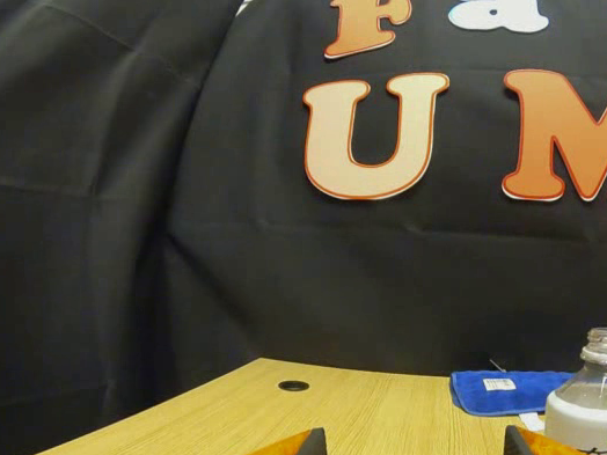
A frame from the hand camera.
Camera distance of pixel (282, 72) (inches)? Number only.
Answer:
34.7
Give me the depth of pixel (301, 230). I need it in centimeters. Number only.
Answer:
76.9
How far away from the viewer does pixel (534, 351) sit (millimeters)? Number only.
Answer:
555
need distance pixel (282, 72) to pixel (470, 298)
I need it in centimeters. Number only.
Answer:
75.7
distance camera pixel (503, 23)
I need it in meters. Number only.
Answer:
0.672
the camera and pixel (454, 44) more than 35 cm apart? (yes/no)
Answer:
Yes
